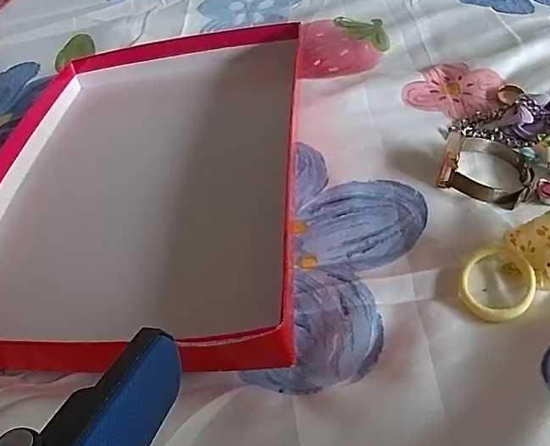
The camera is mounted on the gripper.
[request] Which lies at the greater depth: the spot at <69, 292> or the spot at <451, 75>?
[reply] spot at <451, 75>
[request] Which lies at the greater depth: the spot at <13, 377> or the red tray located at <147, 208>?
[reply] red tray located at <147, 208>
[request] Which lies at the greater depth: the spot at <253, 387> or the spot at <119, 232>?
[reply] spot at <119, 232>
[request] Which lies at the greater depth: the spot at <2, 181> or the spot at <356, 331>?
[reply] spot at <2, 181>
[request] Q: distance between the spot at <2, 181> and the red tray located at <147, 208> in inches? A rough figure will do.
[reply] 5
